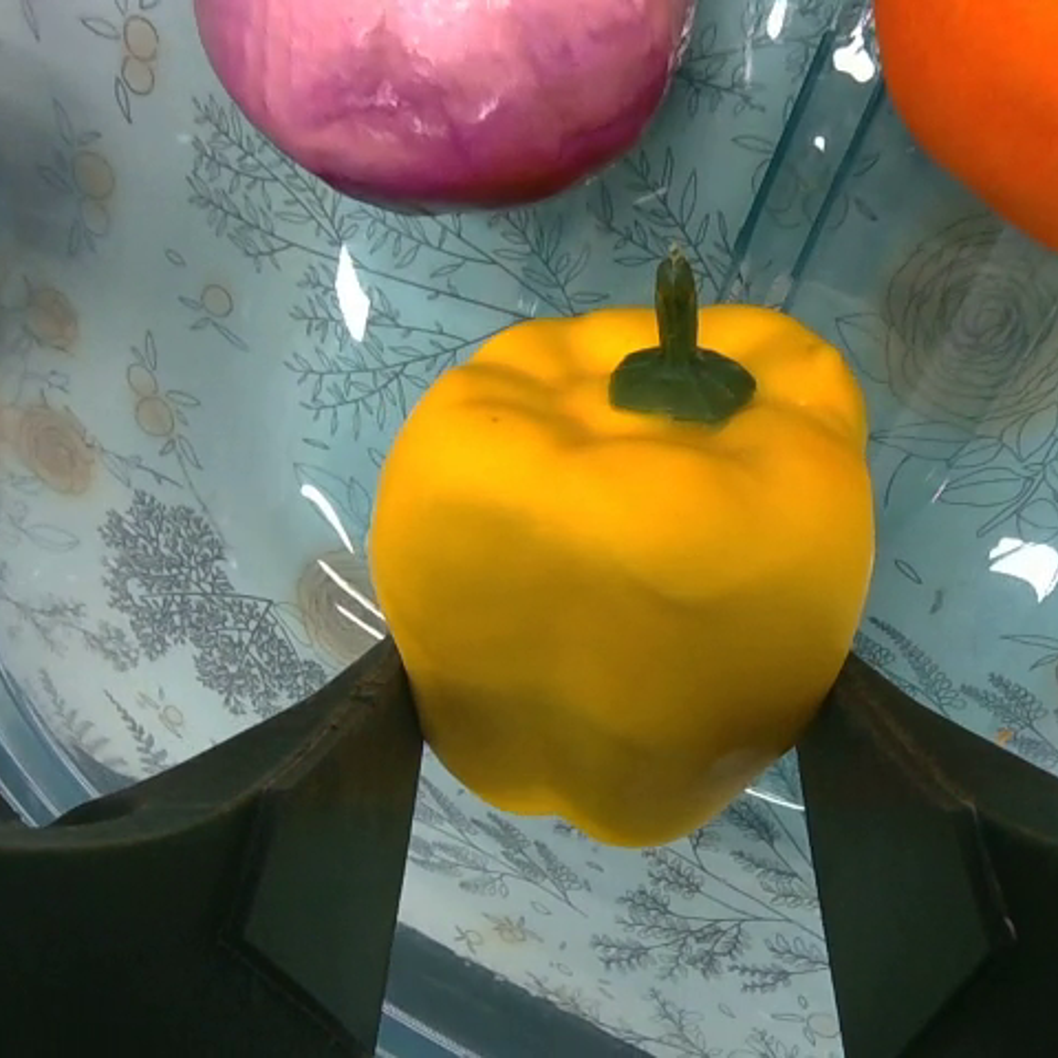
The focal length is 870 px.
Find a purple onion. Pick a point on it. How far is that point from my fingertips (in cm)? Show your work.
Where the fingertips would meet: pixel (616, 650), depth ≈ 14.9 cm
Purple onion: pixel (419, 104), depth ≈ 11.8 cm
Forward = object depth − fingertip depth = 11.8 − 14.9 = -3.1 cm
Right of the fingertips ≈ -2.7 cm
Down from the fingertips ≈ -7.9 cm
Total distance = √(forward² + right² + down²) = √((-3.1)² + (-2.7)² + (-7.9)²) = 8.9 cm
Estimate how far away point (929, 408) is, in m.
0.17
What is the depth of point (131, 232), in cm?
21.5
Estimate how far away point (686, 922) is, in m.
0.24
